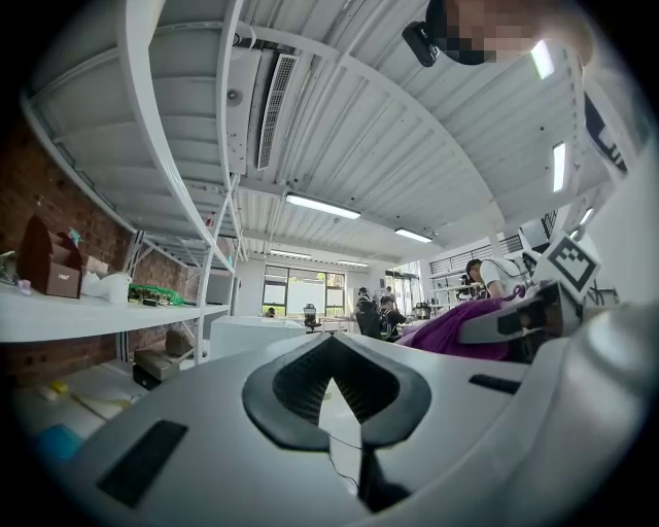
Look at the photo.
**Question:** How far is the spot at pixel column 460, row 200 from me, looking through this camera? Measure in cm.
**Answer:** 239.0

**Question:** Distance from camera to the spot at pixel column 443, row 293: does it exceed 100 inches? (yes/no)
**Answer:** Yes

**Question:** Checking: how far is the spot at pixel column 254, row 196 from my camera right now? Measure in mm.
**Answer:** 2616

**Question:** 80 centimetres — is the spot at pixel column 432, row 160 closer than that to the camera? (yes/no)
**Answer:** No

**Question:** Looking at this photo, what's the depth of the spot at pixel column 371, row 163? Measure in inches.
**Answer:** 76.1

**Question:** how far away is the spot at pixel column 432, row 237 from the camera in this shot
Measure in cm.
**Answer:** 372.7

